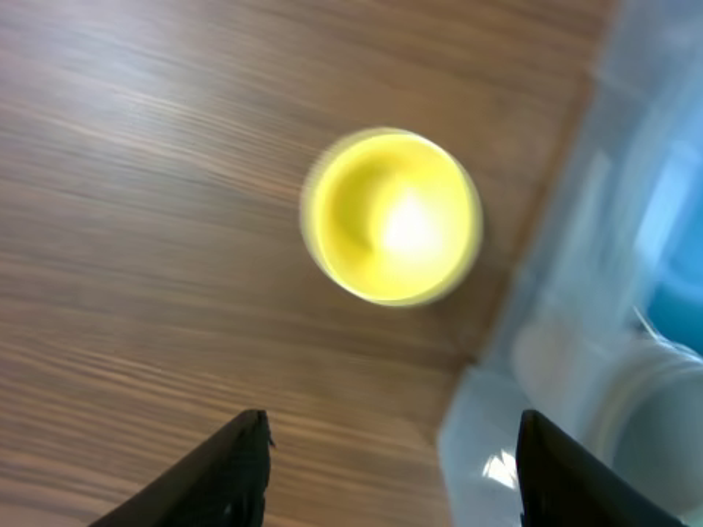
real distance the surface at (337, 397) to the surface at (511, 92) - 225mm
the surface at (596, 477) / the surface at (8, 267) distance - 330mm
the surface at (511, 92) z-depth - 287mm
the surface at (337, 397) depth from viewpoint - 317mm
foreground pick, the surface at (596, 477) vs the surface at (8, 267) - the surface at (596, 477)
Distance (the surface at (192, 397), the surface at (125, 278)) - 85mm
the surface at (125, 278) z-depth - 298mm
